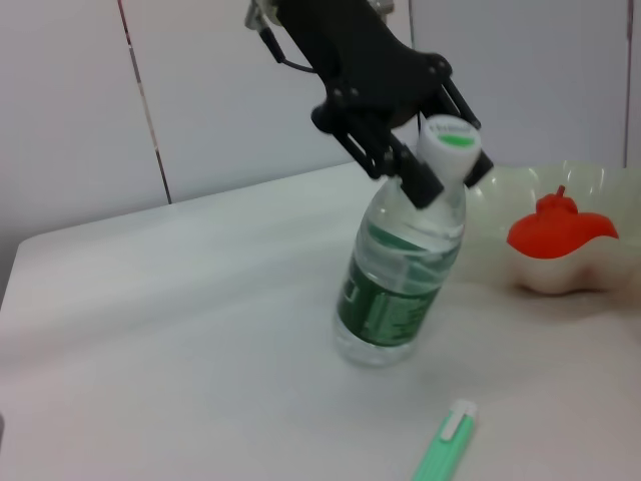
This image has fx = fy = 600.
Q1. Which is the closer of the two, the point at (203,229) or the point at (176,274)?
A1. The point at (176,274).

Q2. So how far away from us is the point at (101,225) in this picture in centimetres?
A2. Approx. 80.6 centimeters.

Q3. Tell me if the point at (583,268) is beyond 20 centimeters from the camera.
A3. Yes.

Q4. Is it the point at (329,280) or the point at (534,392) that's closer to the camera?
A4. The point at (534,392).

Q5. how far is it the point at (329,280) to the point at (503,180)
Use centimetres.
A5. Approx. 19.1 centimeters.

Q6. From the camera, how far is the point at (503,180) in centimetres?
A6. Approx. 57.8 centimeters.

